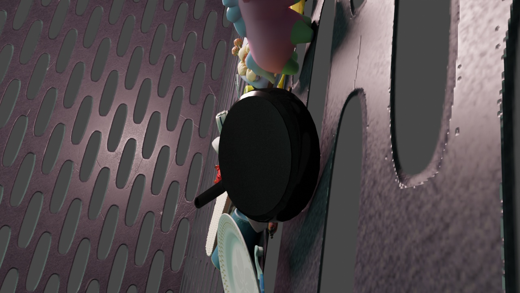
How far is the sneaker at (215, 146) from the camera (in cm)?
70.4
